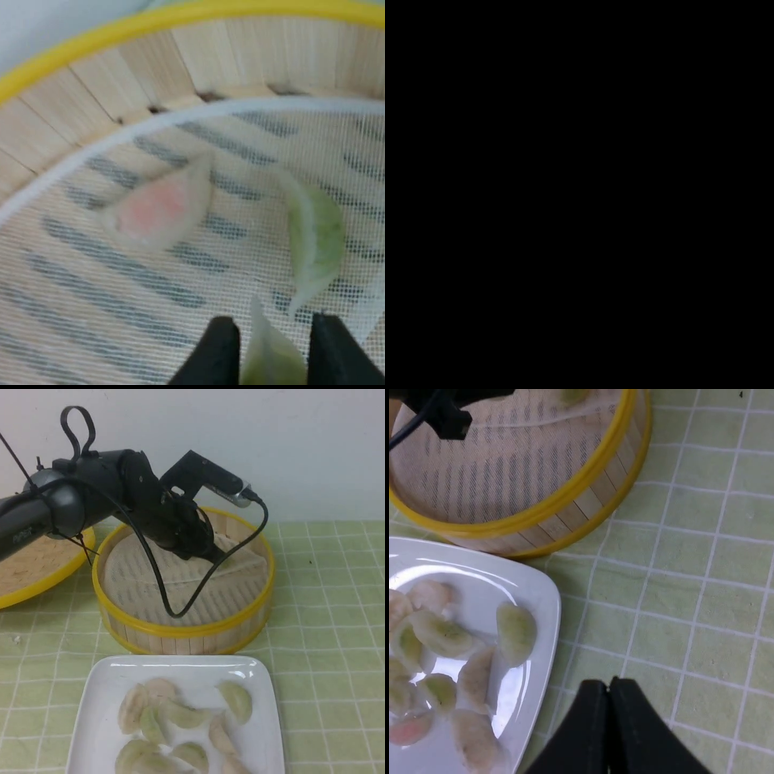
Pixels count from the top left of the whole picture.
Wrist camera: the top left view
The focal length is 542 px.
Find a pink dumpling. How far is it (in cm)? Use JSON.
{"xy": [152, 211], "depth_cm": 19.8}
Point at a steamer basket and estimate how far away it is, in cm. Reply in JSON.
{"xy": [248, 53], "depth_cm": 19.3}
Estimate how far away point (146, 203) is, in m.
0.199
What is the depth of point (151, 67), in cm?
18.9
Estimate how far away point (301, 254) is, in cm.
18.6
